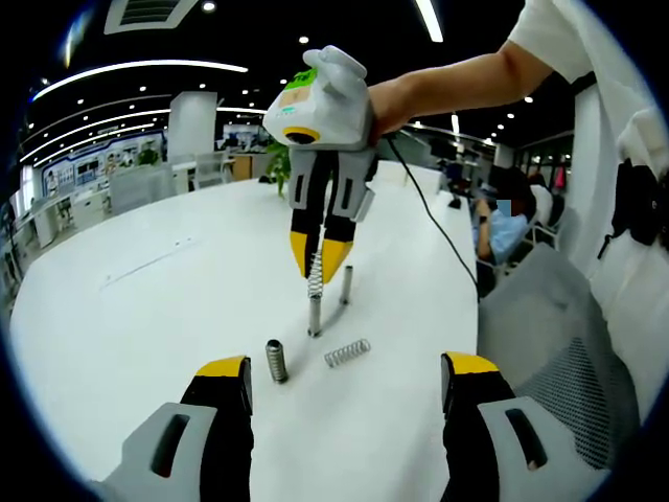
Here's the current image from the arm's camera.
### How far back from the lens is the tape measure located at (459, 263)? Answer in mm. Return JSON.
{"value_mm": null}

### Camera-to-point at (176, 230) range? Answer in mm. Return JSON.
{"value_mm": 487}

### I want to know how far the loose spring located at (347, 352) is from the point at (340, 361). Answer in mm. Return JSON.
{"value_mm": 15}

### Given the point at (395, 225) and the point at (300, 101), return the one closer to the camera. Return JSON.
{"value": "point at (300, 101)"}

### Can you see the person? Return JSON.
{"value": true}

